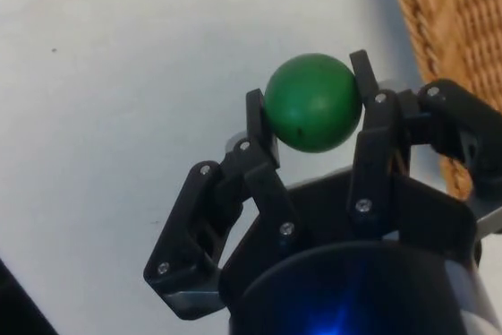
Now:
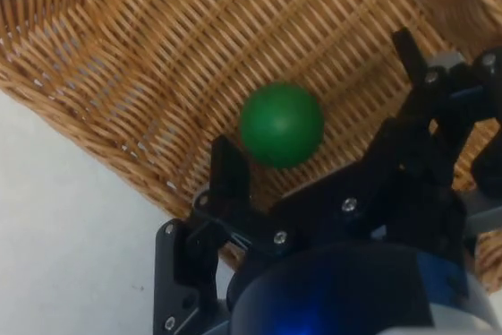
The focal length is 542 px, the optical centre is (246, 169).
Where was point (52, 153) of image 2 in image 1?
out of view
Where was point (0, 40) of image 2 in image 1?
out of view
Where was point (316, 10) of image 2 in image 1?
out of view
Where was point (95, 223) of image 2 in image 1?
[289, 42]
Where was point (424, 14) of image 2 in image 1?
out of view
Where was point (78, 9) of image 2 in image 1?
out of view
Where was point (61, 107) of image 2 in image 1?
out of view
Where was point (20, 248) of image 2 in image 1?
[209, 42]
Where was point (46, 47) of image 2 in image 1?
out of view
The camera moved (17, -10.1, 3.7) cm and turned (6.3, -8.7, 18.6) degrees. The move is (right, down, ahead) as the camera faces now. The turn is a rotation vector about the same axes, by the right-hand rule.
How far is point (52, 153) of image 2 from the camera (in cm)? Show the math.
In image 1: out of view, so can't triangulate
Depth by eye ~ 34.0 cm
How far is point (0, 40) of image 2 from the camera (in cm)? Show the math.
In image 1: out of view, so can't triangulate
Depth by eye ~ 25.1 cm
